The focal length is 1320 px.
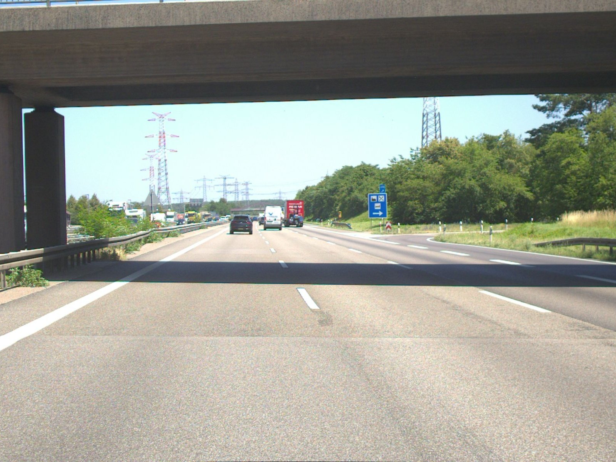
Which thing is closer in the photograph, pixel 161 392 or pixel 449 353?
pixel 161 392

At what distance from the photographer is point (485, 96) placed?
128 ft

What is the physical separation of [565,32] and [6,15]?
12.4 metres

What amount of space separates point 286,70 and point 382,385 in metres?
18.9

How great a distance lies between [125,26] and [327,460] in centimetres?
2154

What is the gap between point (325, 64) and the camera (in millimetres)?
30124

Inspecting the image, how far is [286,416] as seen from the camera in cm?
1015

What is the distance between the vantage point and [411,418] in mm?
10052

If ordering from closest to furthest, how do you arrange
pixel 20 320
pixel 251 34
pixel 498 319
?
pixel 20 320 → pixel 498 319 → pixel 251 34

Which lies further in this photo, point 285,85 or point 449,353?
point 285,85

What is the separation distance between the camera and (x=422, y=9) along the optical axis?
91.7 feet

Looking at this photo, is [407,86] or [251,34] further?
[407,86]

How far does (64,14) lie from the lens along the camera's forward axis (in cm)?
2862

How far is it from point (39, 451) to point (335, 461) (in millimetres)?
1902

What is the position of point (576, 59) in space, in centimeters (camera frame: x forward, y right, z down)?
(2968, 602, -384)

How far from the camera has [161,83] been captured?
32176 millimetres

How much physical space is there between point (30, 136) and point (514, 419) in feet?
77.4

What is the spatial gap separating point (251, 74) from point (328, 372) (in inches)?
714

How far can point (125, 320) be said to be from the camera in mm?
19097

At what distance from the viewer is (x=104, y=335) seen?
16780mm

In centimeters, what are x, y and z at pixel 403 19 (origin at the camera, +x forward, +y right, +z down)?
(2807, 204, -448)

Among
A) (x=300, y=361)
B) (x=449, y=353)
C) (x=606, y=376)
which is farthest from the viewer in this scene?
(x=449, y=353)

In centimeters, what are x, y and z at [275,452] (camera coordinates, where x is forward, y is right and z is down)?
(855, -21, 143)
